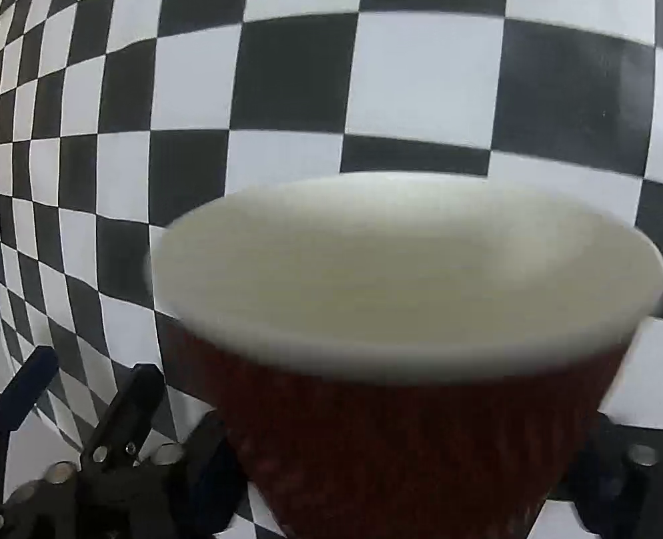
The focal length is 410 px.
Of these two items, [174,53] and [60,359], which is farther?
[60,359]

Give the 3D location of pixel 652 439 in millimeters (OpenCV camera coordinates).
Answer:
(104, 59, 98)

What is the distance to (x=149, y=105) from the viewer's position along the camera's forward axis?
0.489 feet

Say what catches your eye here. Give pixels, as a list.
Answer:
- cup [407, 397]

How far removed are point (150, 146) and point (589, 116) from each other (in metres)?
0.16

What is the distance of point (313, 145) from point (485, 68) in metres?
0.06

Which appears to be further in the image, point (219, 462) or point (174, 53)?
point (174, 53)

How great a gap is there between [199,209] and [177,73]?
5.8 centimetres

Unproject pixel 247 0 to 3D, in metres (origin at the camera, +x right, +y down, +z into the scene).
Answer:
(-0.033, -0.092, 0.120)

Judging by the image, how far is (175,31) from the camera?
0.14 m

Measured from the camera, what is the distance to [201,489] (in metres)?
0.08

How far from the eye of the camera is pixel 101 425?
0.437ft

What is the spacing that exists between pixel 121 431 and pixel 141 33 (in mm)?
160

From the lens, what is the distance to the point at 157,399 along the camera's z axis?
6.23 inches

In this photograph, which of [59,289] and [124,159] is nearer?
[124,159]

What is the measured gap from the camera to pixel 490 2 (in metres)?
0.09

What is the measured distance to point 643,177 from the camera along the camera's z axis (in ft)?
0.28

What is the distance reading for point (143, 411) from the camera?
15.0 centimetres
